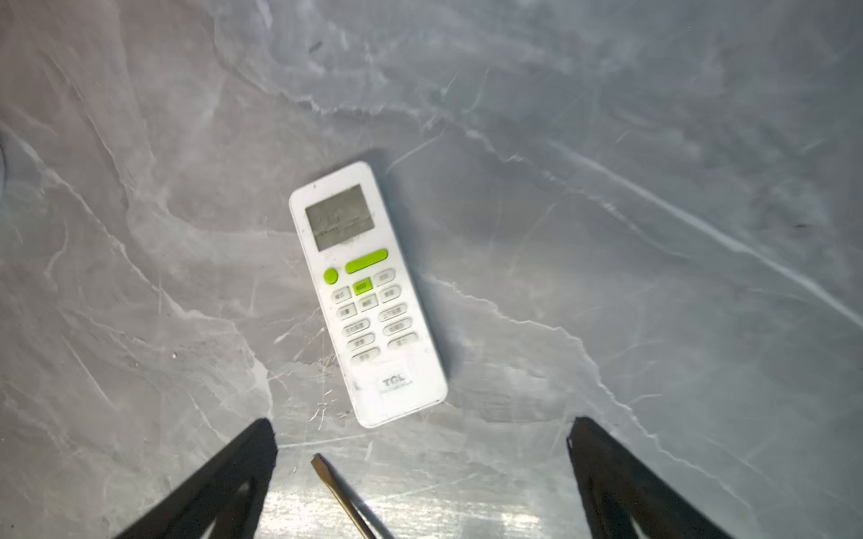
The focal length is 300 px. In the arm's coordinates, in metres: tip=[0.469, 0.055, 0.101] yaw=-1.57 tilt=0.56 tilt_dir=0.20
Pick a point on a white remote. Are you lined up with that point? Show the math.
White remote: pixel (361, 277)
Where the gripper would land: (435, 368)
Gap right in the image ≈ -0.044 m
Gap up in the image ≈ 0.048 m
Image right, in the arm's axes = (cos(yaw), sin(yaw)) = (cos(-1.57), sin(-1.57)) = (0.001, -1.000)
Image up, in the arm's axes = (-sin(yaw), cos(yaw)) = (1.000, 0.001)
Move = gap right · image right + gap up · image up = -0.044 · (0.001, -1.000) + 0.048 · (1.000, 0.001) = (0.048, 0.044) m
New position = tip + move = (0.469, 0.055) + (0.048, 0.044) = (0.517, 0.099) m
Length of the move = √(0.048² + 0.044²) = 0.065 m
Lined up (within 0.02 m)? 0.065 ≥ 0.02, so no
